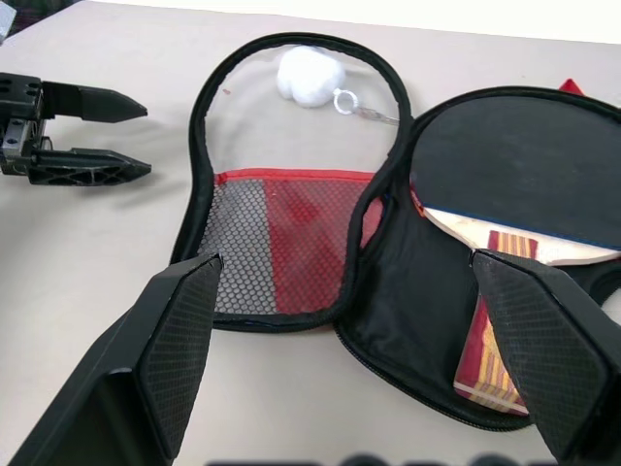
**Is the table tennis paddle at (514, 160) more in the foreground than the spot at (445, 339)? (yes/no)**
no

